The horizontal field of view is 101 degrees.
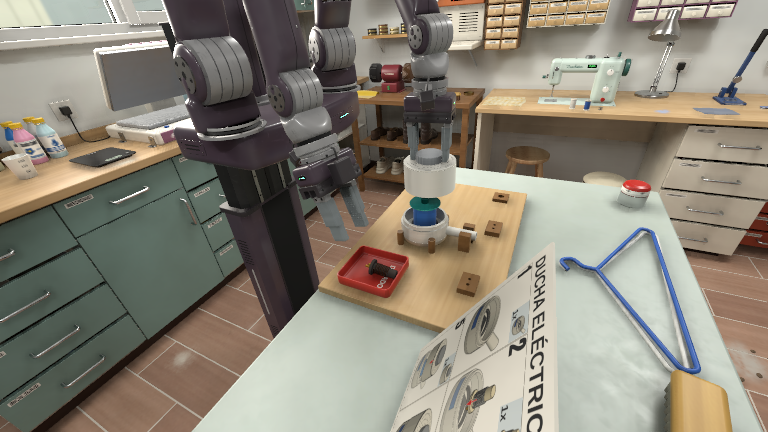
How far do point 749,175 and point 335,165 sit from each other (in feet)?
7.278

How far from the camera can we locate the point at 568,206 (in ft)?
2.925

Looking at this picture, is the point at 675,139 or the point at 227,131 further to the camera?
the point at 675,139

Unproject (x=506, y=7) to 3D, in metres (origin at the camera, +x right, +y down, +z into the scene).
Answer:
(0.776, -1.321, 2.029)

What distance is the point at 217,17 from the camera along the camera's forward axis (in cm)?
53.9

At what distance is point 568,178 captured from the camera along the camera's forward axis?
8.303 feet

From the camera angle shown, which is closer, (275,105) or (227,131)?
(275,105)

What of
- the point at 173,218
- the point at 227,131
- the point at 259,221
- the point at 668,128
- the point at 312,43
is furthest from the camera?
the point at 668,128

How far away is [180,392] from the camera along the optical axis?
1.412m

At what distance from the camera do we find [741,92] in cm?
187.0

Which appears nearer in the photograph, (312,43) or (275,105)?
(275,105)

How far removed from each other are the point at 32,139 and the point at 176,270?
0.789m

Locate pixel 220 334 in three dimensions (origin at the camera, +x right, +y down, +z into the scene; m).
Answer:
(-0.850, 0.616, 1.665)

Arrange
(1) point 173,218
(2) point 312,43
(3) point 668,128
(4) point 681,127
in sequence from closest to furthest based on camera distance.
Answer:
(2) point 312,43 < (1) point 173,218 < (4) point 681,127 < (3) point 668,128

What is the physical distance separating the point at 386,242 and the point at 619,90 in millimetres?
2233

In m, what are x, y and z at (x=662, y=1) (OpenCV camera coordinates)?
(1.493, -1.150, 1.717)

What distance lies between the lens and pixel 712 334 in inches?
20.90

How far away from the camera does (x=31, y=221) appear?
3.653 feet

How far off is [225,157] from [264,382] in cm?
42.7

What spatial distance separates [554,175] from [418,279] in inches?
92.44

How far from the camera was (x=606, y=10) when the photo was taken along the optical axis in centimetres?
183.2

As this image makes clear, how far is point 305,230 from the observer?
3.793 ft

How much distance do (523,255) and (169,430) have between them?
4.946 feet
